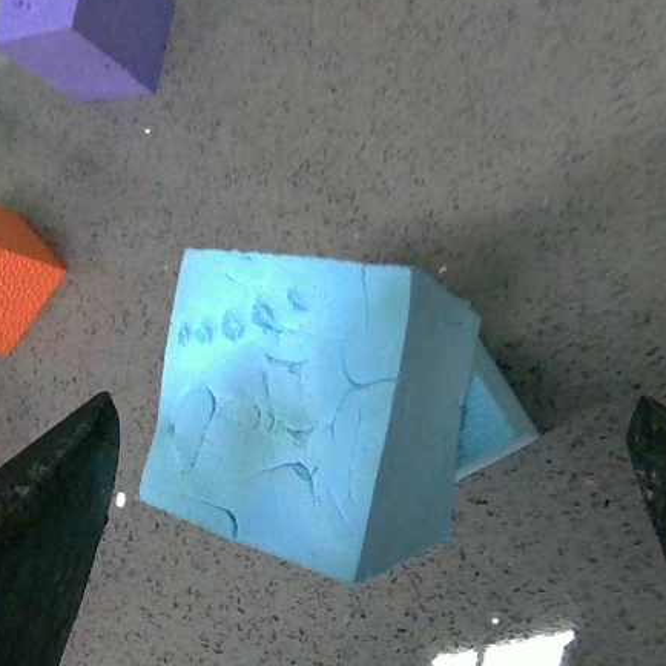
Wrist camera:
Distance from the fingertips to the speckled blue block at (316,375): 0.025 meters.
